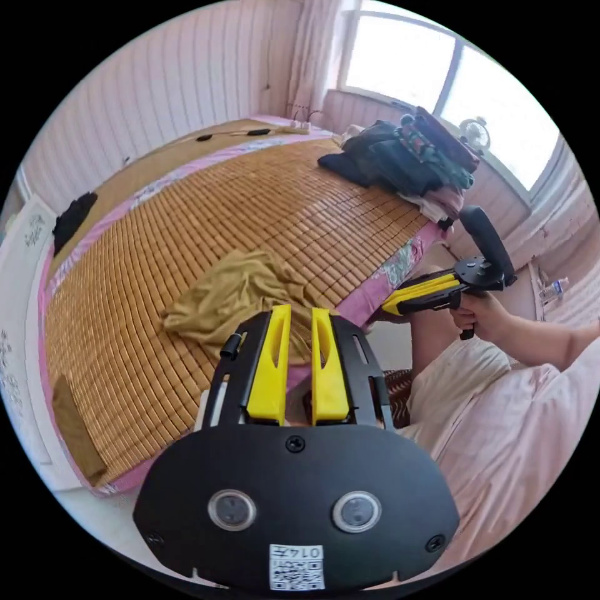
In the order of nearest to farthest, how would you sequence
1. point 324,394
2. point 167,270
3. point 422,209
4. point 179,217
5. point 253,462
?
point 253,462 → point 324,394 → point 167,270 → point 179,217 → point 422,209

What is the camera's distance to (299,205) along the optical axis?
47.2cm

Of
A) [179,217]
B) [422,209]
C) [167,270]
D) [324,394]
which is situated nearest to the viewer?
[324,394]

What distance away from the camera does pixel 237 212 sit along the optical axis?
440 millimetres

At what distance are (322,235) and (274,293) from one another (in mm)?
204

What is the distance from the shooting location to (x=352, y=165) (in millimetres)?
562

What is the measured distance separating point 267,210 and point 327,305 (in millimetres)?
327

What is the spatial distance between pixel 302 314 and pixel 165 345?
28.3 cm

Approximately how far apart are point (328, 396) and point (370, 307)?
36.0 centimetres

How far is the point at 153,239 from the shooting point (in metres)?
0.376

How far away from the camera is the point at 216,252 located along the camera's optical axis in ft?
1.233

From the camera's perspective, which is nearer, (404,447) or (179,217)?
(404,447)

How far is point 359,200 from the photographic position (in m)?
0.524

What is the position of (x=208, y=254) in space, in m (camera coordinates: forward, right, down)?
(0.372, -0.224, -0.125)

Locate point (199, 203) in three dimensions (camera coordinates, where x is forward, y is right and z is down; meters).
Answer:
(0.449, -0.331, -0.330)

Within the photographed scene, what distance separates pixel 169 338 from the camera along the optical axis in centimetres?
28.7

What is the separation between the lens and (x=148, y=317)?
29.4 centimetres

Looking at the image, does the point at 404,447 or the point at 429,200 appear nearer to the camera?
the point at 404,447

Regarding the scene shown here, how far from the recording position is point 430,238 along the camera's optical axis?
0.529 meters

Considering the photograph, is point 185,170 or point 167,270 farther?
point 185,170

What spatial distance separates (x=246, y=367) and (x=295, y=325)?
0.826ft

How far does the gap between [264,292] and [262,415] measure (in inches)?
11.85

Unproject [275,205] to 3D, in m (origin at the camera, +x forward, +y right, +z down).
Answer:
(0.464, -0.081, -0.297)
